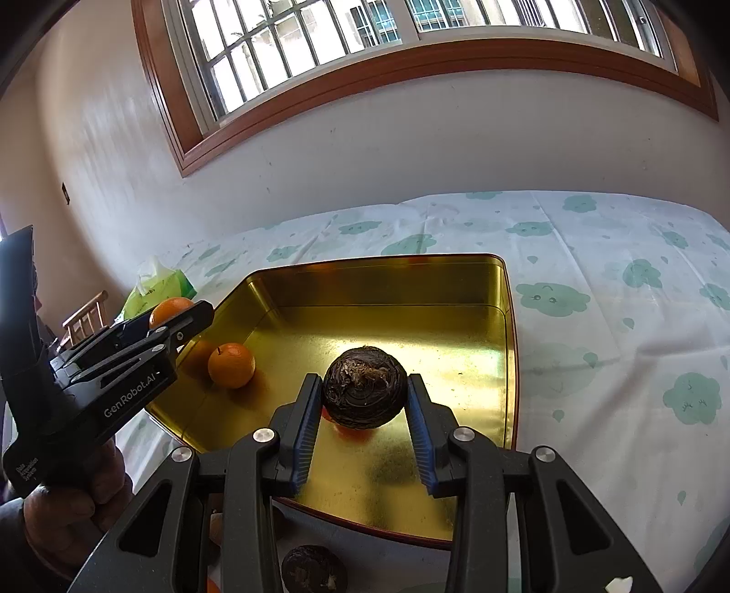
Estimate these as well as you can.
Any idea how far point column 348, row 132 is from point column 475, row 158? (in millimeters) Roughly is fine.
267 mm.
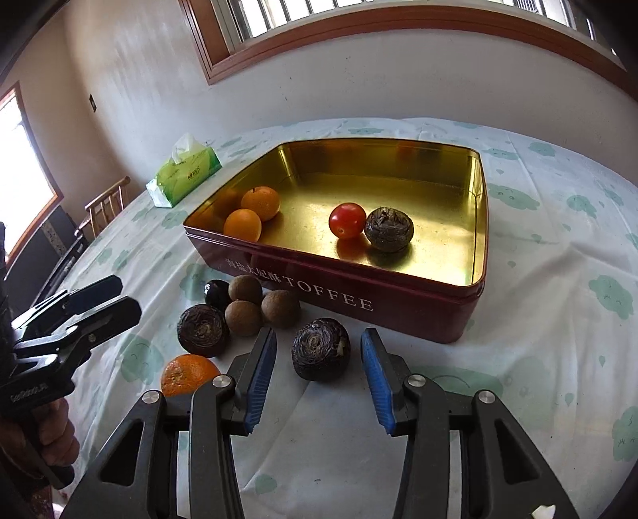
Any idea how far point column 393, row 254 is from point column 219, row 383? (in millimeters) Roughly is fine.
150 mm.
